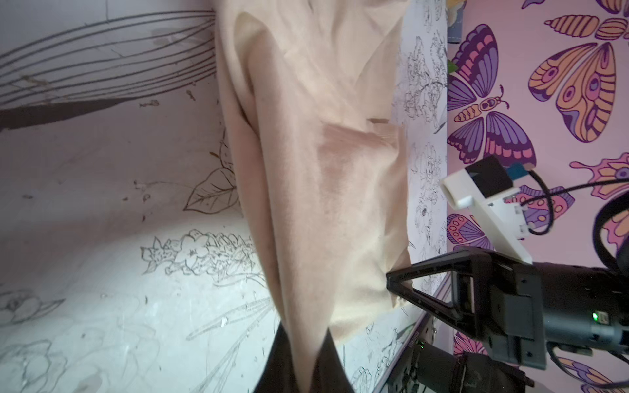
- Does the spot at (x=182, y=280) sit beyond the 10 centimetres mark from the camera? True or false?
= true
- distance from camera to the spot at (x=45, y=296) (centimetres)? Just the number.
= 9.6
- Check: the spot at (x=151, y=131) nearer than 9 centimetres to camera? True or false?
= false
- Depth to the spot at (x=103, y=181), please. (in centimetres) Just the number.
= 10.7
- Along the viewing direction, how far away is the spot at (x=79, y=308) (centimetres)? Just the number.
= 10.3
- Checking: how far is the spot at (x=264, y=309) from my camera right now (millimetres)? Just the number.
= 178
